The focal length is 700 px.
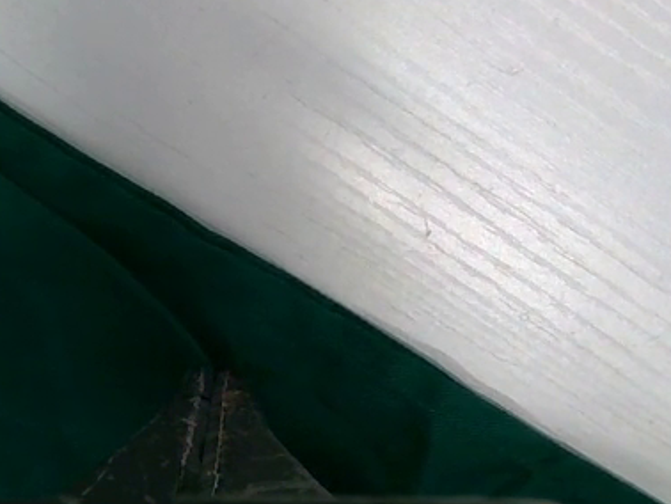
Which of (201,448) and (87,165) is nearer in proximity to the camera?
(201,448)

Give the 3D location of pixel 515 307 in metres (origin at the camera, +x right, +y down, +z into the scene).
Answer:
(0.040, 0.013, 0.160)

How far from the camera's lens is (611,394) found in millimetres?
167

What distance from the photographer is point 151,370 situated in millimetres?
153

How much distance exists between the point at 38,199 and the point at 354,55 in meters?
0.07

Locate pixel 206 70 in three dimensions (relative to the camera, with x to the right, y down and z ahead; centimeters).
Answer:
(-2.7, -3.7, 14.4)

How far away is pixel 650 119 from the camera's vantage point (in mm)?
155

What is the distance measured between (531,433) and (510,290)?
35 mm

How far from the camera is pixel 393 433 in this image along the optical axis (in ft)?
0.53

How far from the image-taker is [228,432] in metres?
0.10

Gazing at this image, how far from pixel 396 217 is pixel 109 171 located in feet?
0.20

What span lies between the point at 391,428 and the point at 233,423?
0.06 metres

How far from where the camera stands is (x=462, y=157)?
0.501 feet

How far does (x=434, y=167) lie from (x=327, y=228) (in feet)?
0.08

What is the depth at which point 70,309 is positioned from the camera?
149mm

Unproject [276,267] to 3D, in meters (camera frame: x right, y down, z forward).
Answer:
(-0.013, 0.003, 0.153)

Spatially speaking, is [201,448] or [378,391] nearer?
[201,448]

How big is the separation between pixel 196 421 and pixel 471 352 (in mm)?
75

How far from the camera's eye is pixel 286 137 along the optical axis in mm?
148

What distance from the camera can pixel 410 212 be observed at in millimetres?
154
